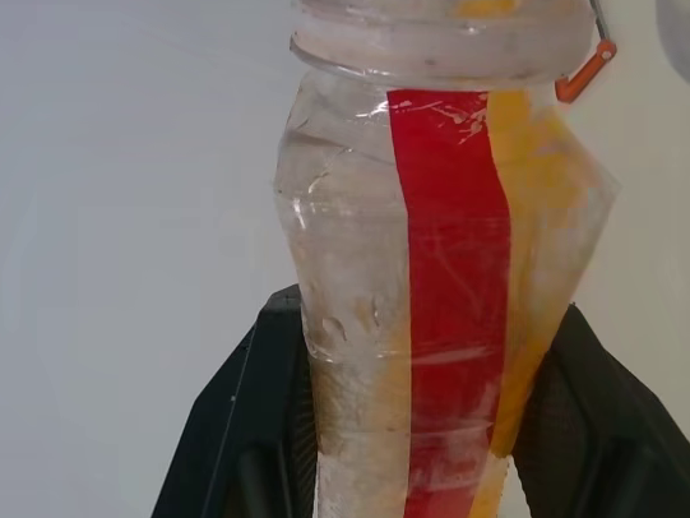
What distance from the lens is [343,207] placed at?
61 millimetres

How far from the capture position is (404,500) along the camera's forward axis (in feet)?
0.265

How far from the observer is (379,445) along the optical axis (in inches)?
2.92

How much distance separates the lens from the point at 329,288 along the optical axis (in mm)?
64

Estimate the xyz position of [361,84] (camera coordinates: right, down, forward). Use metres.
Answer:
(0.002, -0.022, 0.065)

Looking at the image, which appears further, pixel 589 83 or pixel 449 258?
pixel 589 83

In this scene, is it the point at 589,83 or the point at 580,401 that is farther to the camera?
the point at 589,83

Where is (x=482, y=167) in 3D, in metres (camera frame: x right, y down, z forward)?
(0.017, -0.011, 0.061)

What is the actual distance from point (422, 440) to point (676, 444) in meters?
0.033

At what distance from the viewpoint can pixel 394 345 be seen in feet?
0.215

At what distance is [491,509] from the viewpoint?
0.085 m

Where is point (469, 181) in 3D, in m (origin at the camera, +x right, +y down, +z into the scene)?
(0.015, -0.009, 0.060)

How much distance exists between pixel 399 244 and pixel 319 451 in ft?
0.123

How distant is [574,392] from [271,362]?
1.52 inches

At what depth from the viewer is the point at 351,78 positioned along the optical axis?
0.214 feet

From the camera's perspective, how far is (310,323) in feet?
0.226

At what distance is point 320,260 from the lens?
6.4cm

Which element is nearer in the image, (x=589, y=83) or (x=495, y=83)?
(x=495, y=83)

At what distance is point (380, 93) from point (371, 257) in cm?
2.1

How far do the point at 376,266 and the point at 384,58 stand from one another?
0.026 metres
